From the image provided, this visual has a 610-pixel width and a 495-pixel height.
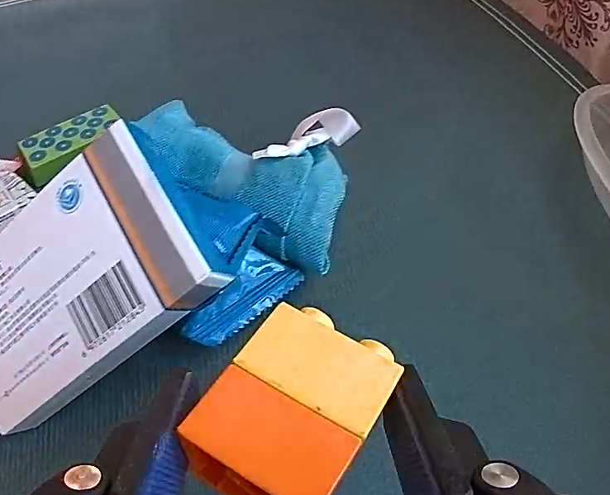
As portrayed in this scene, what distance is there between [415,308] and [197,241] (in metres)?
0.110

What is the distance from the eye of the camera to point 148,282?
0.140 metres

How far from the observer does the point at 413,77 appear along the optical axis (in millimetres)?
353

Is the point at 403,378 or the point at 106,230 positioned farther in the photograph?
the point at 106,230

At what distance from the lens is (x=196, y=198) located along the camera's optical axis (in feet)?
0.617

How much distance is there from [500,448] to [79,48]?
392 millimetres

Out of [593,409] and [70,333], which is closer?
[70,333]

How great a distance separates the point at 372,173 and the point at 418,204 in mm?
32

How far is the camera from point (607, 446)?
0.172 metres

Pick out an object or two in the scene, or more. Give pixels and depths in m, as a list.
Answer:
- green dotted box [69, 140]: 0.254 m
- teal table [417, 129]: 0.308 m
- white medicine box [80, 292]: 0.145 m
- blue cloth [259, 186]: 0.210 m
- blue wrapper [241, 302]: 0.197 m

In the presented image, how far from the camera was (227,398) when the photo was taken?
9.4 cm

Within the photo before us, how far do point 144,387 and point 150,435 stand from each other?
0.100 m

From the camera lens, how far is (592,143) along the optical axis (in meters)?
0.257

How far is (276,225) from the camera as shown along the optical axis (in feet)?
0.678

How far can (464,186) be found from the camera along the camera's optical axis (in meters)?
0.273

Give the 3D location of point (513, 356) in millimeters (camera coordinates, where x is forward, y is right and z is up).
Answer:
(201, 89, -46)

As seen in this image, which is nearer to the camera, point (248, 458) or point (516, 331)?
point (248, 458)

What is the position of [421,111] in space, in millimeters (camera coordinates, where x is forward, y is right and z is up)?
(321, 77, 89)
